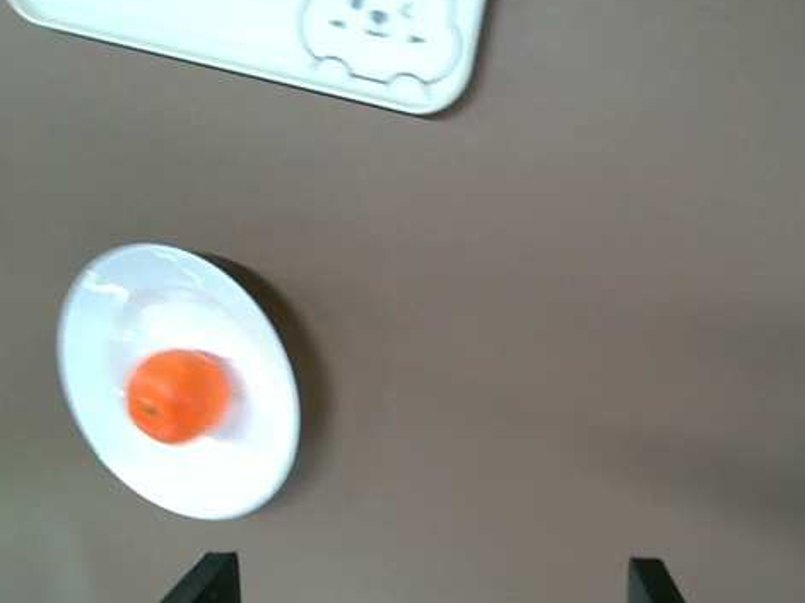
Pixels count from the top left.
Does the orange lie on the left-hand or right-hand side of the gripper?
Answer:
I'm going with left.
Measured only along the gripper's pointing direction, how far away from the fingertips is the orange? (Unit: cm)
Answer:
32.3cm forward.
